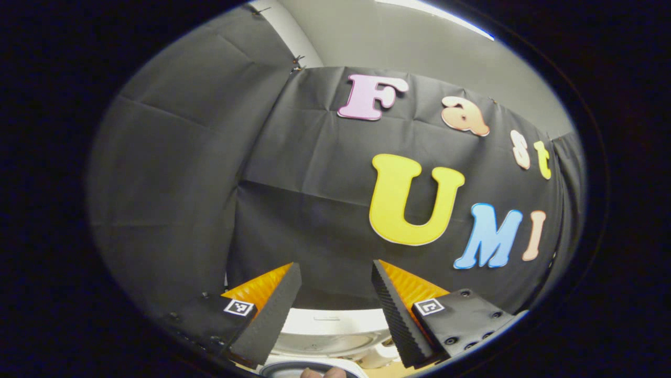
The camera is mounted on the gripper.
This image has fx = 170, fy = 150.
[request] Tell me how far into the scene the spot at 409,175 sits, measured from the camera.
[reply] 54.9 centimetres
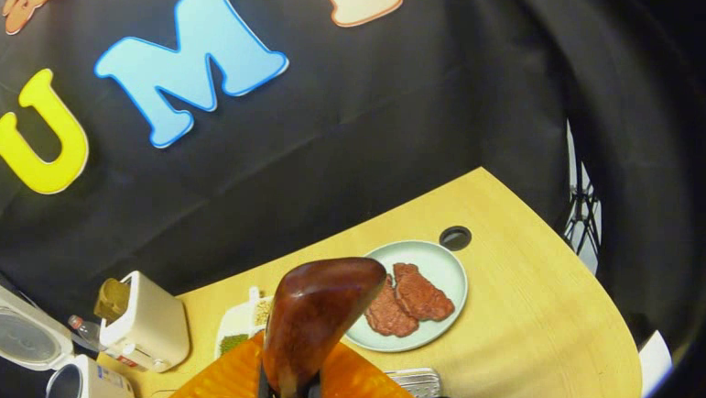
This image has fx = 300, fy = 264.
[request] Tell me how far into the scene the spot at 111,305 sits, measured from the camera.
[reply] 36.8 centimetres
